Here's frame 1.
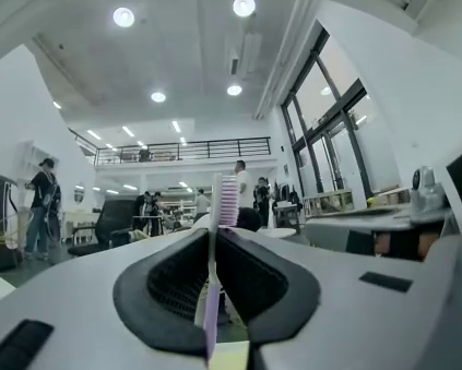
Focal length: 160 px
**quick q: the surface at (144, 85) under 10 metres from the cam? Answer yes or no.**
yes

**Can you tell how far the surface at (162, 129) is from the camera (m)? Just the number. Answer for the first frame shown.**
6.14

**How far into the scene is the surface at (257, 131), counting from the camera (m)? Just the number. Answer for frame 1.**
6.47

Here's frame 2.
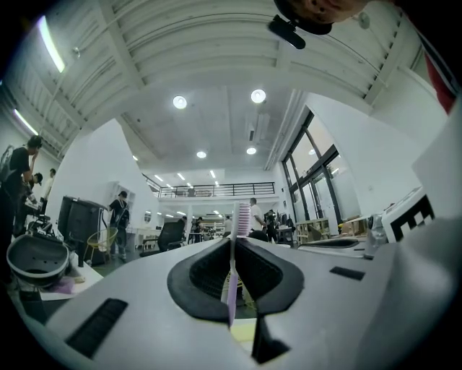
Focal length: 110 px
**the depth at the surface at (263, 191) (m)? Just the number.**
6.26

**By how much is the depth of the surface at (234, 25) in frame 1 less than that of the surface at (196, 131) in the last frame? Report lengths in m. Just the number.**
1.82

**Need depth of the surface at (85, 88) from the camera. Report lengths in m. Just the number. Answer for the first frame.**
3.88

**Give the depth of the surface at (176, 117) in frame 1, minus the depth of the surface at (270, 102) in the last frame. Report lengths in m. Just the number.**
2.67

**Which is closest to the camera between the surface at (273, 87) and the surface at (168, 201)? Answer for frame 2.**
surface at (273, 87)

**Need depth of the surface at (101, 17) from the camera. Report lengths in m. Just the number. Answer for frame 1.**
1.95

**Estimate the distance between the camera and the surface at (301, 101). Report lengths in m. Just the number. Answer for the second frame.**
2.88

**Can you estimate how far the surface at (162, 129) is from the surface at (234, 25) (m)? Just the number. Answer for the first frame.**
4.73

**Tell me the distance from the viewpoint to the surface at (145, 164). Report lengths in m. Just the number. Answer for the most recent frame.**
6.31

